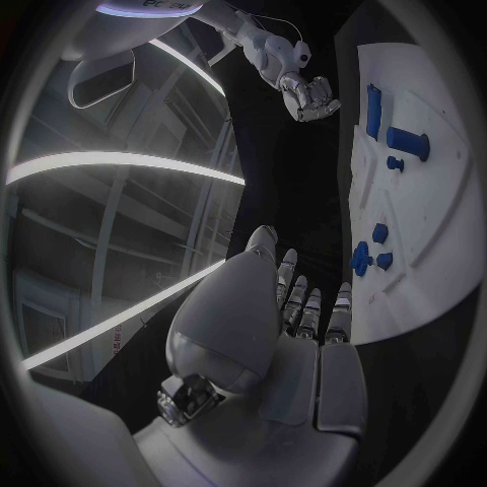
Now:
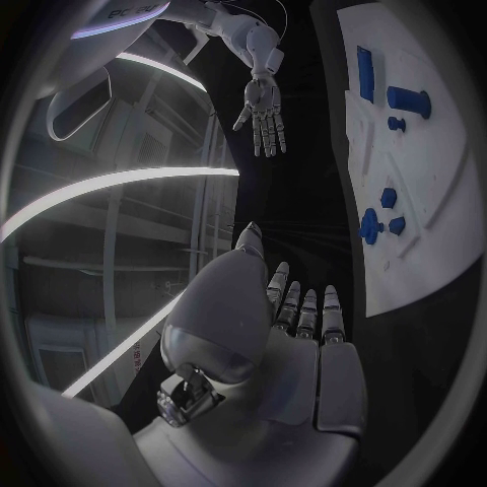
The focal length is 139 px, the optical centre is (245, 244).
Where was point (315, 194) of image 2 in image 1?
[315, 219]
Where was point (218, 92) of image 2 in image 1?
[236, 100]
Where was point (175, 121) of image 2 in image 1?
[191, 117]
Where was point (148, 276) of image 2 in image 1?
[141, 262]
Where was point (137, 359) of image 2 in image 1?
[117, 342]
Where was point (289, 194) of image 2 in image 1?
[290, 214]
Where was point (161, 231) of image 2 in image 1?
[160, 222]
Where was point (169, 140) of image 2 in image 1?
[183, 135]
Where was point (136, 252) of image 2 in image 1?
[132, 235]
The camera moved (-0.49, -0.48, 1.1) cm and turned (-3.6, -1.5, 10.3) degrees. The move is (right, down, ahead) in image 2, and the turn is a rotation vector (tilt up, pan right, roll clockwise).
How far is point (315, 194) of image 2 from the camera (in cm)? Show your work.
In image 1: (315, 219)
Lens distortion: too large to triangulate
Depth ≈ 118.4 cm
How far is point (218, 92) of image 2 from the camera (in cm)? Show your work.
In image 1: (236, 100)
Lens distortion: too large to triangulate
Depth ≈ 104.4 cm
